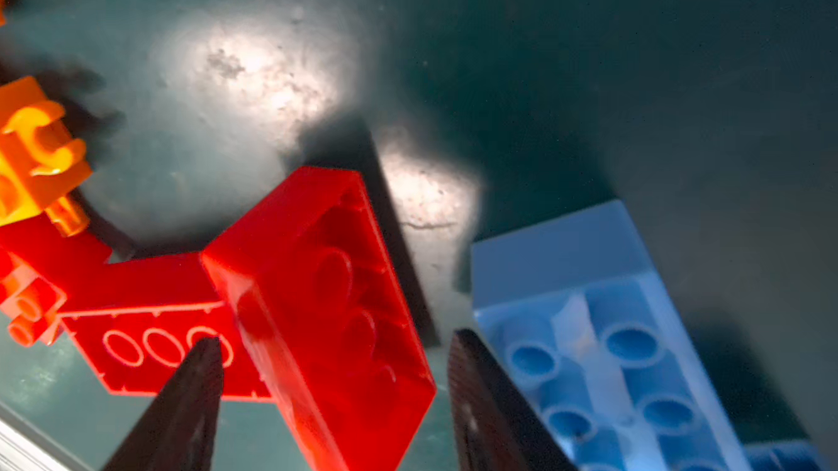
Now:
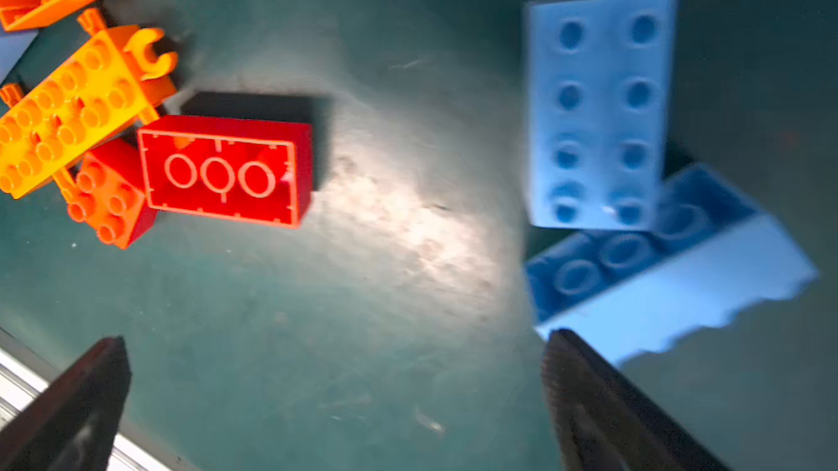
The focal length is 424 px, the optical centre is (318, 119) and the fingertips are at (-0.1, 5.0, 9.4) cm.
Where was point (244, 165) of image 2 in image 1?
[188, 333]
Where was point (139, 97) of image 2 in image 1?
[27, 201]
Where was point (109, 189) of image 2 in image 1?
[15, 287]
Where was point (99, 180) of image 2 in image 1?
[0, 272]
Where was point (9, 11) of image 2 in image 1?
out of view
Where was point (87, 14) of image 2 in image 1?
out of view
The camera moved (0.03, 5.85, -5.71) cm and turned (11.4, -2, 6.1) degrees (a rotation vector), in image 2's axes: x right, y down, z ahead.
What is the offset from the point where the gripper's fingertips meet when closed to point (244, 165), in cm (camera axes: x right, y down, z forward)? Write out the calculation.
Same point in image 1: (188, 333)
Lens distortion: small
Without the rotation = (188, 333) rotated by (-11.4, 2, -6.1) degrees = (219, 464)
Disparity in y = 464 - 165 = 299 px
Pixels from centre = 464 - 119 = 345 px
Depth = (focal length * move down - pixels from centre * move ahead) / disparity = (424 * 5.85 - 345 * (-5.71)) / 299 = (2480.4 - (-1969.95)) / 299 = 4450.35 / 299 = 14.9 cm
Right of the camera = (x - centre x) * depth / focal length = (244 - 318) * 14.9 / 424 = -2.6 cm
Down from the camera = (y - centre y) * depth / focal length = (165 - 119) * 14.9 / 424 = 1.6 cm
From the fingertips = (right, down, depth) - fingertips = (-2.6, 1.6, 14.9) - (-0.1, 5.0, 9.4) = (-2.5, -3.4, 5.5) cm
If I closed now, would that point be between the fingertips? no
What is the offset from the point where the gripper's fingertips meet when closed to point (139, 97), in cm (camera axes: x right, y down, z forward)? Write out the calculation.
Same point in image 1: (27, 201)
Lens distortion: small
Without the rotation = (27, 201) rotated by (-11.4, 2, -6.1) degrees = (45, 322)
Disparity in y = 322 - 97 = 225 px
Pixels from centre = 322 - 119 = 203 px
Depth = (focal length * move down - pixels from centre * move ahead) / disparity = (424 * 5.85 - 203 * (-5.71)) / 225 = (2480.4 - (-1159.13)) / 225 = 3639.53 / 225 = 16.2 cm
Right of the camera = (x - centre x) * depth / focal length = (139 - 318) * 16.2 / 424 = -6.8 cm
Down from the camera = (y - centre y) * depth / focal length = (97 - 119) * 16.2 / 424 = -0.8 cm
From the fingertips = (right, down, depth) - fingertips = (-6.8, -0.8, 16.2) - (-0.1, 5.0, 9.4) = (-6.7, -5.8, 6.8) cm
If I closed now, would that point be between the fingertips? no
